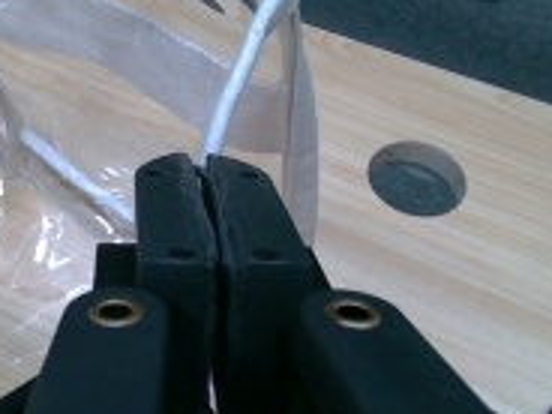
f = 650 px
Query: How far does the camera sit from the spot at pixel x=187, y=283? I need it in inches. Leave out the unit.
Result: 3.2
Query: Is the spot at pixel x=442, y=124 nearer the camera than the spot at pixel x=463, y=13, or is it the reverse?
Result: spot at pixel x=442, y=124
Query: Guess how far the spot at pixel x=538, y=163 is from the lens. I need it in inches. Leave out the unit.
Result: 15.0
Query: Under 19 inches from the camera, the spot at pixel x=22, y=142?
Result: Yes.
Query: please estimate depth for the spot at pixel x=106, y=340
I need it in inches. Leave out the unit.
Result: 2.6
